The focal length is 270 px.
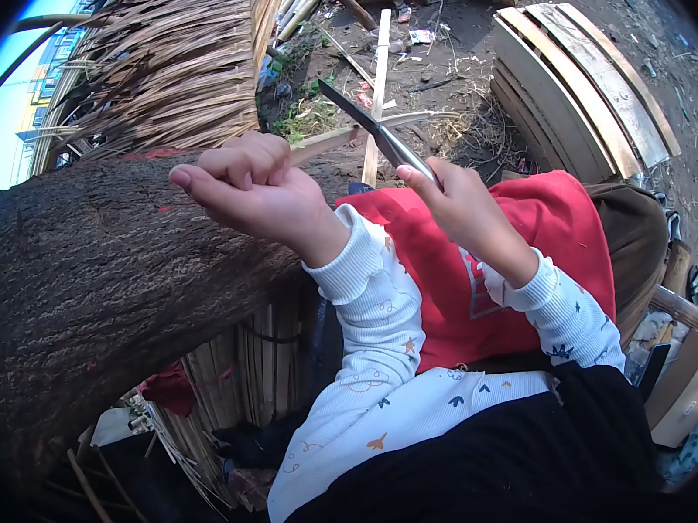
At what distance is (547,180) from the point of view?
287 millimetres

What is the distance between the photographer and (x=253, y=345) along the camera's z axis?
0.700m

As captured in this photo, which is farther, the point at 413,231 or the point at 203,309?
the point at 413,231

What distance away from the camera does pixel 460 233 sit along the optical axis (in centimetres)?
23.5

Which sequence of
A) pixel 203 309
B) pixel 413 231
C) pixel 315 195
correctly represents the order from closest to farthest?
pixel 315 195 → pixel 203 309 → pixel 413 231

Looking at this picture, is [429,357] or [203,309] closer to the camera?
[203,309]

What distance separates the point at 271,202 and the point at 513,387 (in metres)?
0.326

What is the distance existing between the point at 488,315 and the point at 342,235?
0.273 meters

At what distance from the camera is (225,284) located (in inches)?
10.54

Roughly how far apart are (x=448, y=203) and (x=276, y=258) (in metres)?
0.229

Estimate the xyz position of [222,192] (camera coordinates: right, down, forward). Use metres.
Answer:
(-0.073, -0.040, 0.139)

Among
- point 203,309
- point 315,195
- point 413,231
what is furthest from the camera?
point 413,231

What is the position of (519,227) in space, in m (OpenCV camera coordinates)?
(0.241, -0.047, 0.322)

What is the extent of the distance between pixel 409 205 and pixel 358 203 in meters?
0.071

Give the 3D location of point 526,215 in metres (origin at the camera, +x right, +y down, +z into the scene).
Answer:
(0.252, -0.065, 0.317)

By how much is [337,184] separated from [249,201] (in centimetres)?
41.1

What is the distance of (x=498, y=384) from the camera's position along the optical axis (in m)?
0.273

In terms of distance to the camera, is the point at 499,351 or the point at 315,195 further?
the point at 499,351

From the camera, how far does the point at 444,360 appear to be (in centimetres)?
37.3

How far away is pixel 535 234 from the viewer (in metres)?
0.302

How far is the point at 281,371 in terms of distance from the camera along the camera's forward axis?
70.2 centimetres

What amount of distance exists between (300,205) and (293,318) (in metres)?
0.533

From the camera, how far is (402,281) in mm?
321
